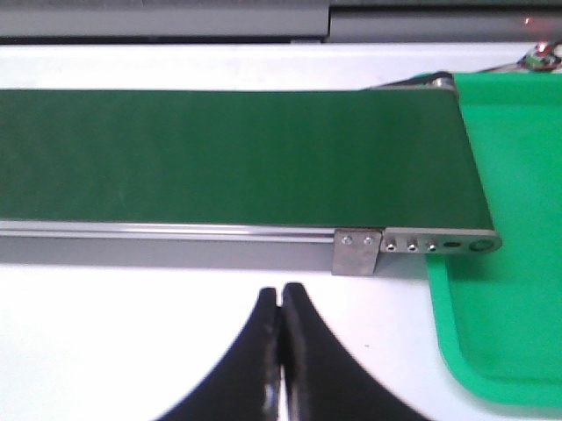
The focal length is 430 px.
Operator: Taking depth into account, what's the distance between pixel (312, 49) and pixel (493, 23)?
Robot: 0.218 m
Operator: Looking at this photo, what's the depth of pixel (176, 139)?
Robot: 0.362 m
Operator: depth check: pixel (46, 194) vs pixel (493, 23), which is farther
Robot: pixel (493, 23)
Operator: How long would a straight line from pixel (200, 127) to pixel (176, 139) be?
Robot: 0.023 m
